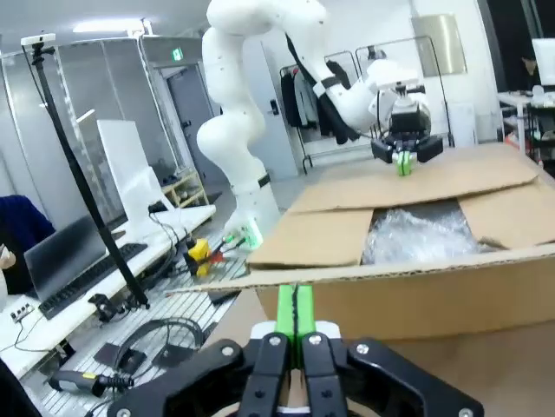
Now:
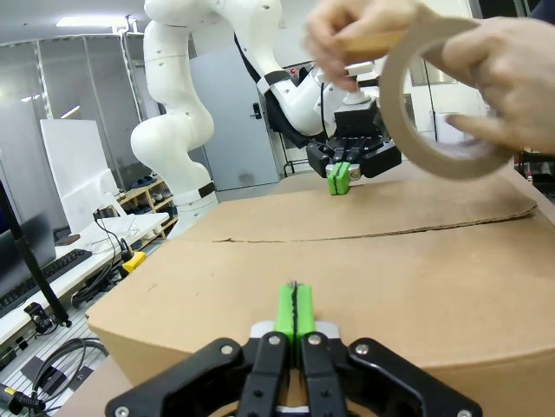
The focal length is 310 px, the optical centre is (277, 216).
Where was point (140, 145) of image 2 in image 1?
[207, 142]
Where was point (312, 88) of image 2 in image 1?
[364, 92]
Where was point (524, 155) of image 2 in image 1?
[534, 141]
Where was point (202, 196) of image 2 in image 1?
[261, 186]
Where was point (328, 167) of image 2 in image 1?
[394, 155]
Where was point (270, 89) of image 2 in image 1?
[325, 93]
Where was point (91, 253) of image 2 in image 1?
[146, 245]
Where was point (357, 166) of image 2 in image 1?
[415, 154]
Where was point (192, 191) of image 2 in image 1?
[252, 182]
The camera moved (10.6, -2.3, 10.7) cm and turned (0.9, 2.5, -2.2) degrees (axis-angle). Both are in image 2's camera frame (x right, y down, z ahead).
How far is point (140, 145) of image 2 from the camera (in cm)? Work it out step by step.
Match in image 1: (207, 142)
Lens distortion: too large to triangulate
Depth by eye ≈ 62.4 cm
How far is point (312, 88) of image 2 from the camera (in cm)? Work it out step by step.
Match in image 1: (364, 92)
Lens distortion: too large to triangulate
Depth by eye ≈ 50.7 cm
